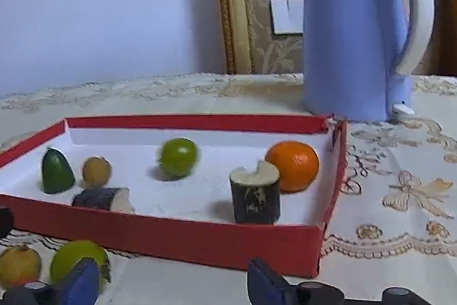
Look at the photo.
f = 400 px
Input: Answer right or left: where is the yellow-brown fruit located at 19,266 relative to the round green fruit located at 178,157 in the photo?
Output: left
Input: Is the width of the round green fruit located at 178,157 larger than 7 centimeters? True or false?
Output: False
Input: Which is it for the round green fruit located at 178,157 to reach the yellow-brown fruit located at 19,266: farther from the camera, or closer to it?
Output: closer
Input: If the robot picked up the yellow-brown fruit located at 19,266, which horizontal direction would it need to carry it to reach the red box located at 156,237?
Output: right
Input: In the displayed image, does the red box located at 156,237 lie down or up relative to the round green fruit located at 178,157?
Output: down
